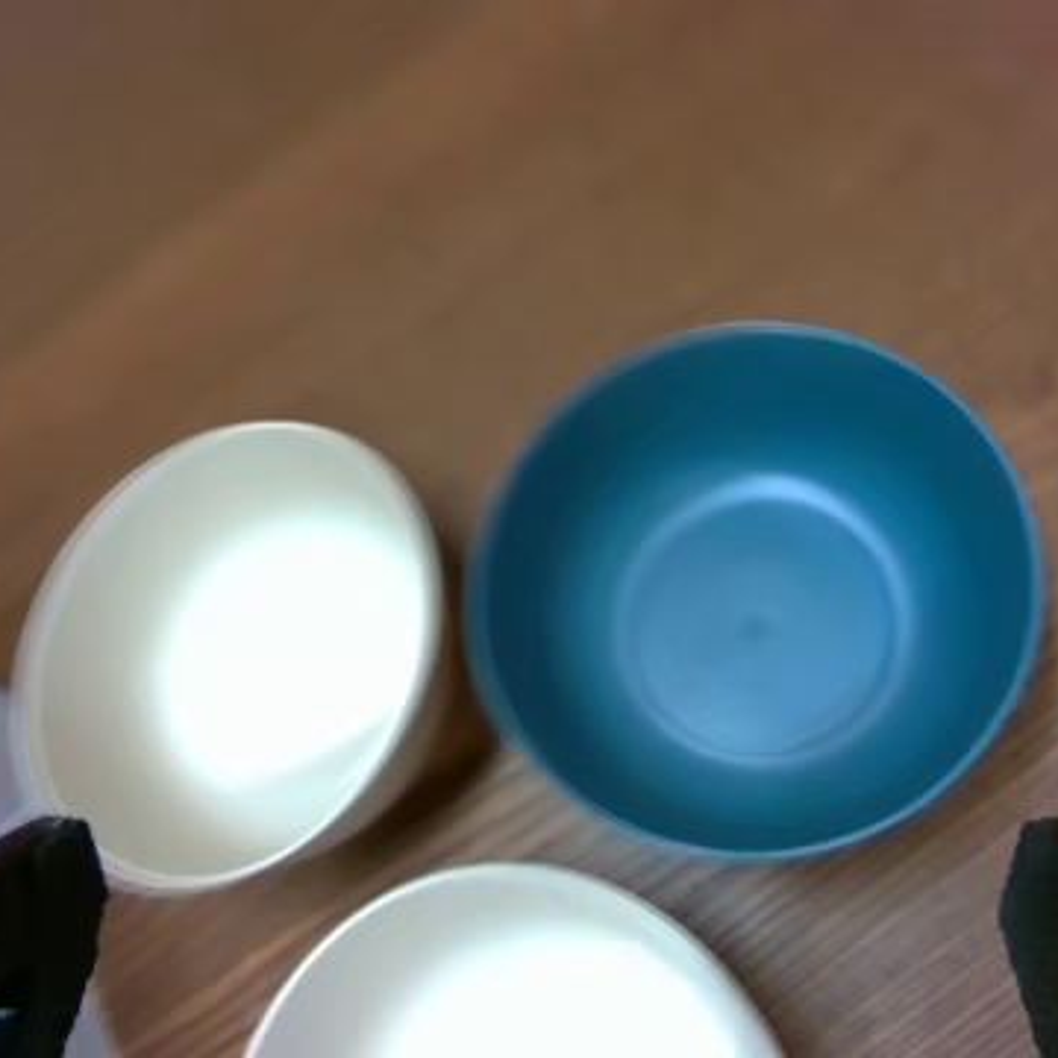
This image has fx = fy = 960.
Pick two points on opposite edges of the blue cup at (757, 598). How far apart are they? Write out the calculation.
Actual size ≈ 17.0 cm
Endpoints: (606, 815), (918, 370)
Apparent size = sqrt((918 - 606)^2 + (815 - 370)^2) = 543 px
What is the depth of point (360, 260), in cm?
47.8
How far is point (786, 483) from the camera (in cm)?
35.5
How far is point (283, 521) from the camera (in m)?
0.40
